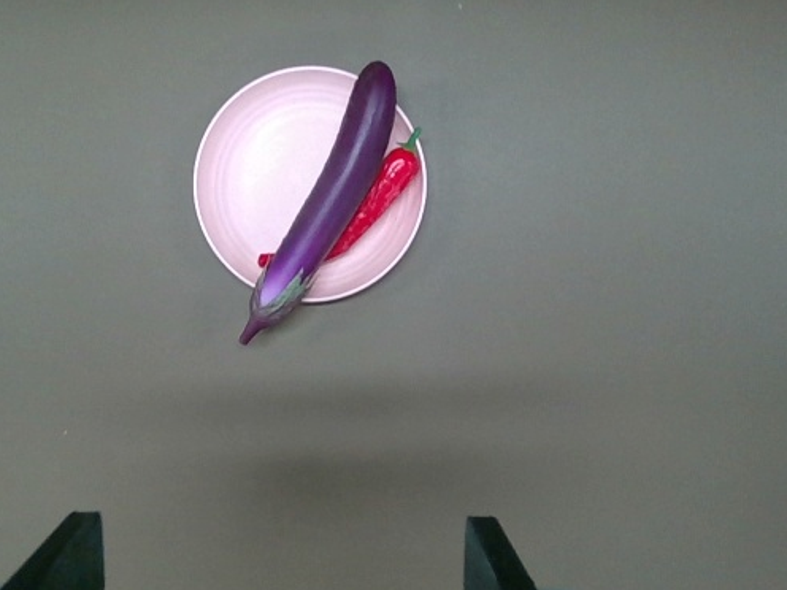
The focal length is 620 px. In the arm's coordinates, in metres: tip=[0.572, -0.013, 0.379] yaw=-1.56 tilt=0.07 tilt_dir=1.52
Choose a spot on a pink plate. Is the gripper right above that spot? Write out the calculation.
Pink plate: pixel (265, 145)
Going straight down, the gripper lands at: (345, 328)
Error right in the picture: about -0.064 m
Error up in the picture: about 0.162 m
Picture right, in the arm's axes = (cos(yaw), sin(yaw)) = (cos(-1.56), sin(-1.56)) = (0.011, -1.000)
Picture up, in the arm's axes = (-sin(yaw), cos(yaw)) = (1.000, 0.011)
Move = error right * picture right + error up * picture up = -0.064 * (0.011, -1.000) + 0.162 * (1.000, 0.011) = (0.161, 0.066) m
New position = tip + move = (0.572, -0.013) + (0.161, 0.066) = (0.733, 0.053) m
Length of the move = sqrt(0.161^2 + 0.066^2) = 0.174 m
Lined up (within 0.02 m)? 0.174 >= 0.02, so no
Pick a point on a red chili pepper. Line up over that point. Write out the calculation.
Red chili pepper: pixel (400, 168)
Going straight down, the gripper lands at: (345, 328)
Error right in the picture: about 0.050 m
Error up in the picture: about 0.136 m
Picture right, in the arm's axes = (cos(yaw), sin(yaw)) = (cos(-1.56), sin(-1.56)) = (0.011, -1.000)
Picture up, in the arm's axes = (-sin(yaw), cos(yaw)) = (1.000, 0.011)
Move = error right * picture right + error up * picture up = 0.050 * (0.011, -1.000) + 0.136 * (1.000, 0.011) = (0.137, -0.049) m
New position = tip + move = (0.572, -0.013) + (0.137, -0.049) = (0.709, -0.062) m
Length of the move = sqrt(0.137^2 + (-0.049)^2) = 0.145 m
Lined up to begin with (within 0.02 m)? 0.145 >= 0.02, so no
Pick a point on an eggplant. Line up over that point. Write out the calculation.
Eggplant: pixel (354, 162)
Going straight down, the gripper lands at: (345, 328)
Error right in the picture: about 0.013 m
Error up in the picture: about 0.139 m
Picture right, in the arm's axes = (cos(yaw), sin(yaw)) = (cos(-1.56), sin(-1.56)) = (0.011, -1.000)
Picture up, in the arm's axes = (-sin(yaw), cos(yaw)) = (1.000, 0.011)
Move = error right * picture right + error up * picture up = 0.013 * (0.011, -1.000) + 0.139 * (1.000, 0.011) = (0.139, -0.011) m
New position = tip + move = (0.572, -0.013) + (0.139, -0.011) = (0.711, -0.024) m
Length of the move = sqrt(0.139^2 + (-0.011)^2) = 0.139 m
Lined up to begin with (within 0.02 m)? 0.139 >= 0.02, so no
